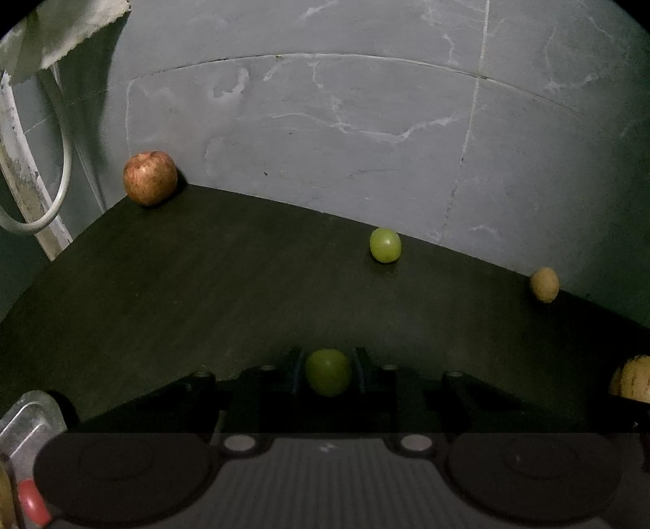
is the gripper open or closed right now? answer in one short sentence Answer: it's partly open, with a gap between its fingers.
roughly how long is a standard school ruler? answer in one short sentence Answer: a standard school ruler is about 30 centimetres long.
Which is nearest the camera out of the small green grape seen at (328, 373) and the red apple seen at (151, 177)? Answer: the small green grape
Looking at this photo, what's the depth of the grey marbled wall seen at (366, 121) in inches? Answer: 7.8 in
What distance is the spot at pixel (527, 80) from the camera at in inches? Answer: 5.0 in
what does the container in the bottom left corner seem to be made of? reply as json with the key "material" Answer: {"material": "metal"}
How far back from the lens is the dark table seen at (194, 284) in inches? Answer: 8.3 in
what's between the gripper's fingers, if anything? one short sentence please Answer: there's a round green fruit that looks like a grape between the fingers.
